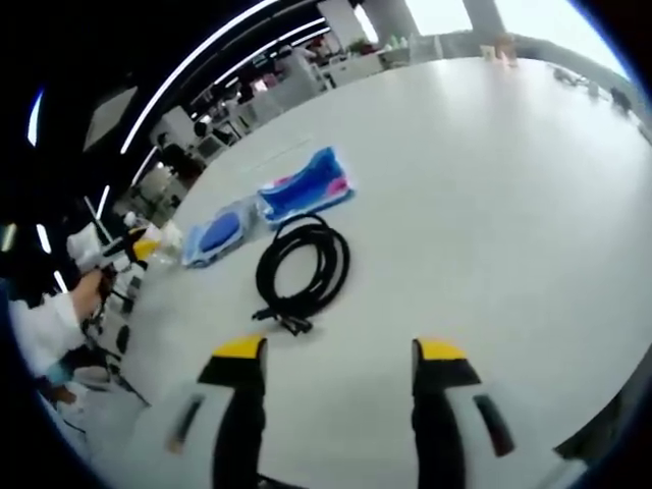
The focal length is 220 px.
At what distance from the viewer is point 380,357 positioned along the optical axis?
13.6 centimetres

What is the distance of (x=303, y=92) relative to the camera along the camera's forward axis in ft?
3.411

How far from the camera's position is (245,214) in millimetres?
333

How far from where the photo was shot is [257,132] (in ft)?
2.860

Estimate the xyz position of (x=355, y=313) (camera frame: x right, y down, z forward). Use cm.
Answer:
(1.6, 5.3, 16.6)

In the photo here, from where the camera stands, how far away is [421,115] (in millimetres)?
313

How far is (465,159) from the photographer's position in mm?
207

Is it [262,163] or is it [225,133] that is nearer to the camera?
[262,163]

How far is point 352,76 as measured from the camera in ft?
7.276

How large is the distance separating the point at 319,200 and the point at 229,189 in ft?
1.171

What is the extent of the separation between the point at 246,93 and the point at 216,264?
2858mm

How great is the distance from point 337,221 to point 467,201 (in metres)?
0.141

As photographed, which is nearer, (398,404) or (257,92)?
(398,404)

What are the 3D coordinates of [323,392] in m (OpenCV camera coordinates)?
(-0.009, 0.110, 0.135)

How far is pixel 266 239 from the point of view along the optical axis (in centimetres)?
28.2

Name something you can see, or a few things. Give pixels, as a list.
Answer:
- black cable coil (304, 270)

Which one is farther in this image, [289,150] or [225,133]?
[225,133]
